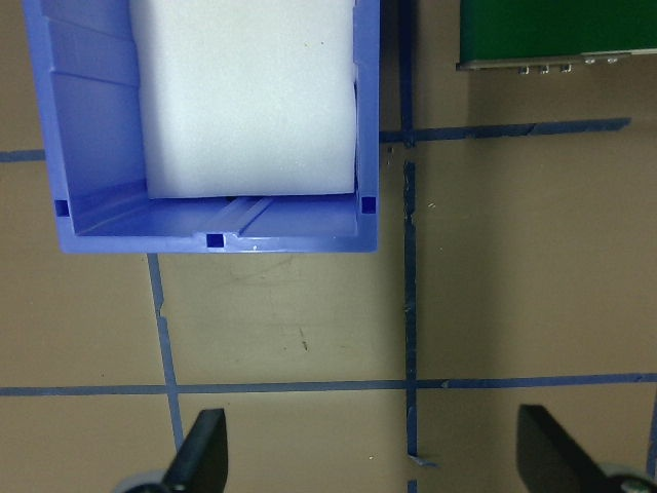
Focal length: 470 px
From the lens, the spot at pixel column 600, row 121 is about 15.5 inches away.
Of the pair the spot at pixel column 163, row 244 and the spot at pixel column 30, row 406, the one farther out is the spot at pixel column 30, row 406.
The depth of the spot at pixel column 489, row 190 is 16.3 inches.
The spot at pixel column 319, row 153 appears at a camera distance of 15.1 inches.
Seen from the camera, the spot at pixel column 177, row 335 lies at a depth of 18.6 inches.
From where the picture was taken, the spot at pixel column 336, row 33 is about 14.2 inches away.
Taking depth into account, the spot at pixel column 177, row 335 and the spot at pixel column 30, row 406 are 7.5 inches apart.
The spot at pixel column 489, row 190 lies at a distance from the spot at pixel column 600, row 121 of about 4.1 inches.
